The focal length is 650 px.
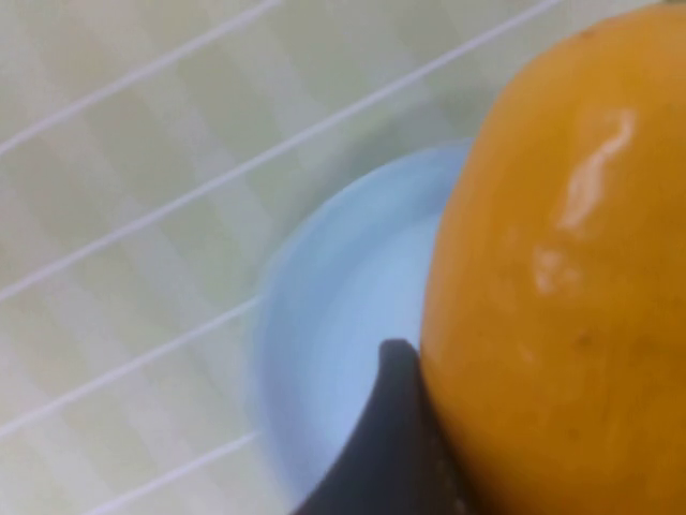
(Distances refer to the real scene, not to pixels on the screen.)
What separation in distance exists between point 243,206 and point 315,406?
3.41 inches

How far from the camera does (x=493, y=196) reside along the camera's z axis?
0.291ft

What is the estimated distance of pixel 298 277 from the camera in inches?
9.82

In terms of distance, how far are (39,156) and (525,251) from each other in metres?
0.226

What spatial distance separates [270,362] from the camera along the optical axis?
0.837 ft

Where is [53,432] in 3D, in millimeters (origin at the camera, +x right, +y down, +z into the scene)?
(-123, 69, 281)

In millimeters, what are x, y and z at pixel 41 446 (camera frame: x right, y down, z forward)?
(-129, 76, 283)

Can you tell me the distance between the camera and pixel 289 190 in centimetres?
25.5

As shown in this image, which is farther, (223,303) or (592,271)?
(223,303)

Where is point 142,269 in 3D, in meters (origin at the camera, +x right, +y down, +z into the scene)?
(-0.080, -0.001, 0.263)

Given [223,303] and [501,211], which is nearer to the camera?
[501,211]

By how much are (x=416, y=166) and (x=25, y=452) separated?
206 millimetres

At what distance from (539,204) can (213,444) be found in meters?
0.228

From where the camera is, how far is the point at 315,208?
10.08 inches

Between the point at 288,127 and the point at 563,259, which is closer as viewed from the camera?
the point at 563,259

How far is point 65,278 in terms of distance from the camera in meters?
0.265

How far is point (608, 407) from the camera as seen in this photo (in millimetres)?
79

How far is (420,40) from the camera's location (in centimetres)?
24.3

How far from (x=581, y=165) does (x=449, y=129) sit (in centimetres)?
17.5

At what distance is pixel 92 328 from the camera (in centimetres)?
27.0

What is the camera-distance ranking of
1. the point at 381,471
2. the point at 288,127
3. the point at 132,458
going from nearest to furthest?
the point at 381,471 < the point at 288,127 < the point at 132,458

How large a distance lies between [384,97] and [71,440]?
0.195m

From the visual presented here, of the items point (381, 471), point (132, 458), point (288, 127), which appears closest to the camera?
point (381, 471)
